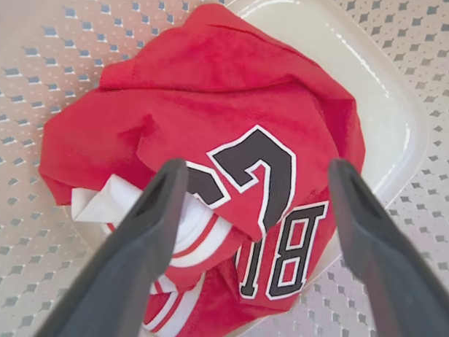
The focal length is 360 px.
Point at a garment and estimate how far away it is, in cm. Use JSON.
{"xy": [221, 101], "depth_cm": 19.6}
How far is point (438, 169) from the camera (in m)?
0.216
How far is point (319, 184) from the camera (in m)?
0.204
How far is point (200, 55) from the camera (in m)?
0.201
